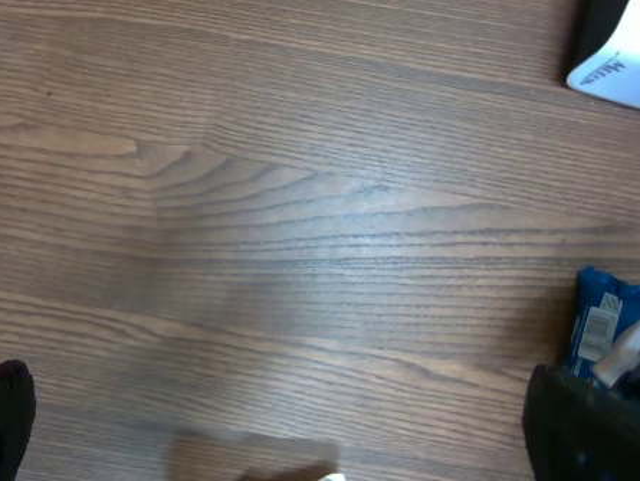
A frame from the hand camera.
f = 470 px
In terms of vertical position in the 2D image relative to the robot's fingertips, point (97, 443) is further down.
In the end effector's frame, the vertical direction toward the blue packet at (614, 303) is down.
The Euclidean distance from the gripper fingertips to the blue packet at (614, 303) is 330 mm.
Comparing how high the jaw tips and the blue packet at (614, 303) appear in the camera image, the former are lower.
